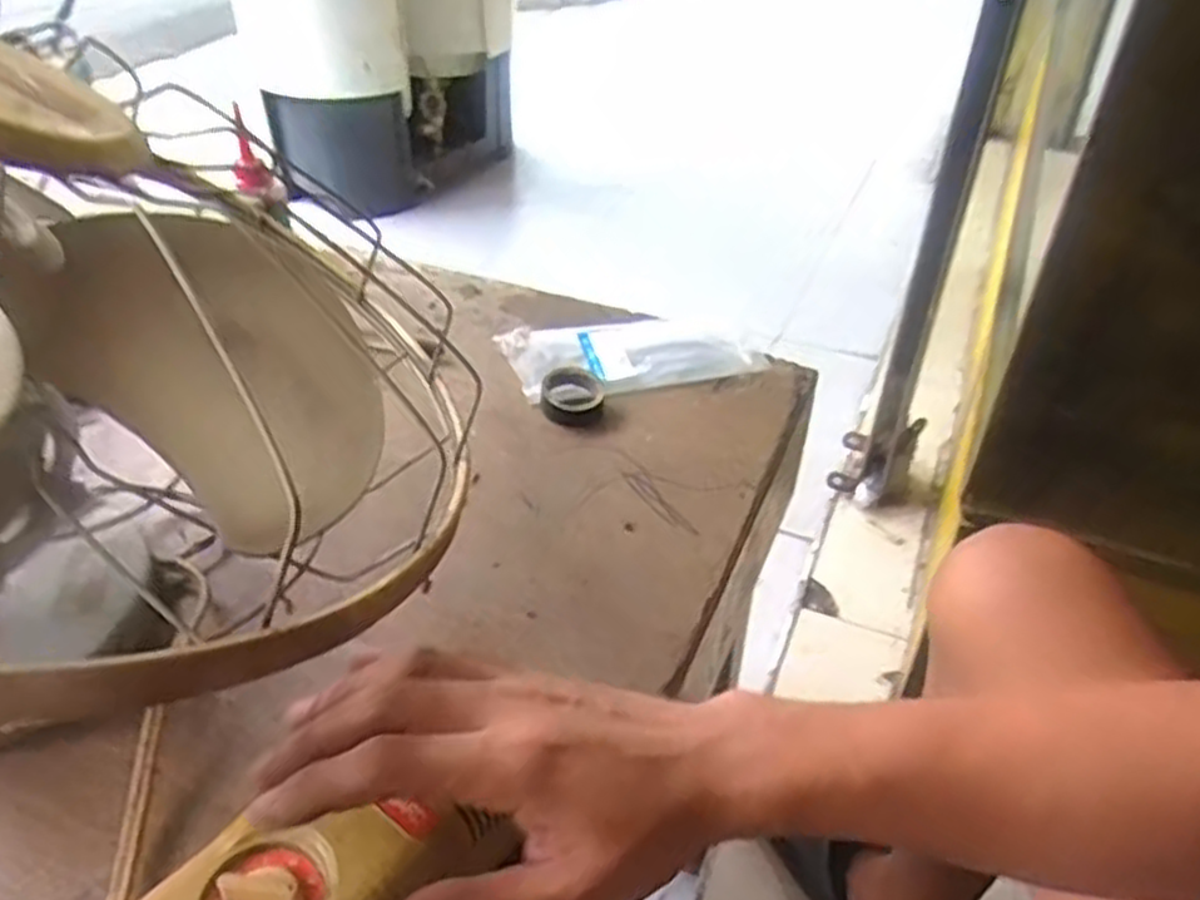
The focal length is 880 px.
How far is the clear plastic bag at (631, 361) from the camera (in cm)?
66.0
